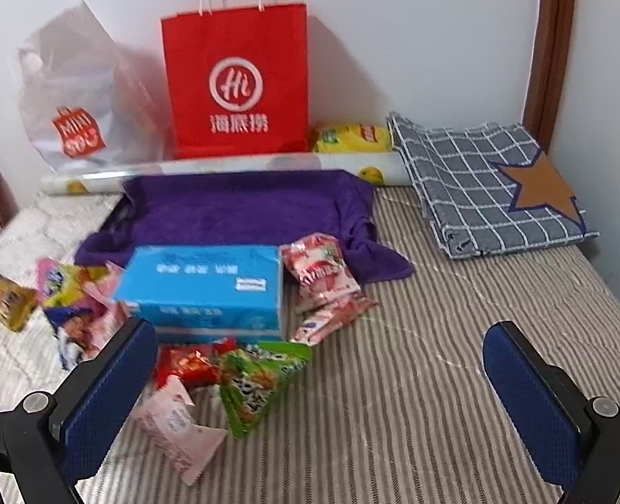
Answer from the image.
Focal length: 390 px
depth at the point at <386, 59>	613 mm
the point at <275, 9> depth from viewpoint	462 mm
the point at <570, 276> depth estimate	409 mm
the point at <36, 40> depth estimate	391 mm
nearest pick (the point at <493, 420>, the point at <385, 315>)	The point at <493, 420>
the point at <175, 446> observed depth	260 mm
